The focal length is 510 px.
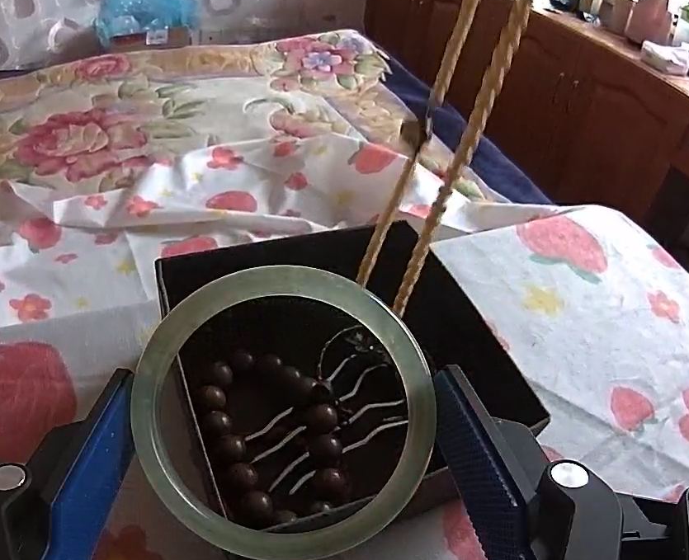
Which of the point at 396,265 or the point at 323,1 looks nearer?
the point at 396,265

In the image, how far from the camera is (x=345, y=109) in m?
1.10

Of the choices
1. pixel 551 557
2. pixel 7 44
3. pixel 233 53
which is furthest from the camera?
pixel 7 44

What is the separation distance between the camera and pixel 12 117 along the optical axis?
0.89 metres

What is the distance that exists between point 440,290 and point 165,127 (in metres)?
0.86

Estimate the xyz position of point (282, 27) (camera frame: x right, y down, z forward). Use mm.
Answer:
(-237, -1035, 1895)

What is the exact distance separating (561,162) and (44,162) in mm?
1387

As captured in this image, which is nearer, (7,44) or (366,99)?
(366,99)

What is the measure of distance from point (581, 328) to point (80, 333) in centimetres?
29.9

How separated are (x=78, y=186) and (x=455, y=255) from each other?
0.68 meters

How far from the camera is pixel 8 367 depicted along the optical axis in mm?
215

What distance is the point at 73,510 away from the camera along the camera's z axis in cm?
7.0

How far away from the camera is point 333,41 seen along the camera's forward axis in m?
1.28

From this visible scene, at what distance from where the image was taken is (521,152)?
1.57 m

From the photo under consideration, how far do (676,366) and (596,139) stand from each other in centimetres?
121.2

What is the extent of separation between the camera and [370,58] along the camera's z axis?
124.7 cm

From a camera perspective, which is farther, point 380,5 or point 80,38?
point 380,5

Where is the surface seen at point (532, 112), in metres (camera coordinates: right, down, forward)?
(0.609, -0.518, 1.478)

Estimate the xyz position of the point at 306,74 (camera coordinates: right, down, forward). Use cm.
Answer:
(-8.8, -51.1, 119.4)

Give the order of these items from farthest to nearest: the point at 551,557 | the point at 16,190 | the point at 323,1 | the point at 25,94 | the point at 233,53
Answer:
the point at 323,1 > the point at 233,53 > the point at 25,94 > the point at 16,190 > the point at 551,557

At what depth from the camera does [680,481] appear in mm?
228

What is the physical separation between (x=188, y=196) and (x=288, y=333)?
582 mm

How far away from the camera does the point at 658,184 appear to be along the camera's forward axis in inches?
45.42
